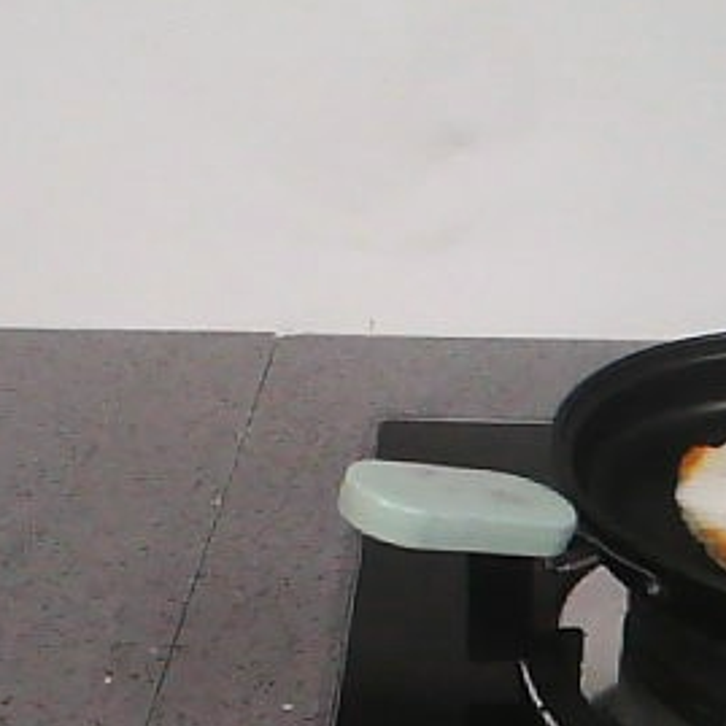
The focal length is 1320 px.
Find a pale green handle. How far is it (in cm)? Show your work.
Location: (411, 503)
Edge pixels: (338, 498), (574, 522)
Apparent size = √((574 − 338)² + (522 − 498)²) = 237 px
True size ≈ 6.2 cm
Depth = focal length × true size ÷ apparent size = 1320 × 6.2 ÷ 237 = 34.5 cm
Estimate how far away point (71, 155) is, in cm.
66.3
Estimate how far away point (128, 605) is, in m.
0.486
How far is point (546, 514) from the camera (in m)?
0.334
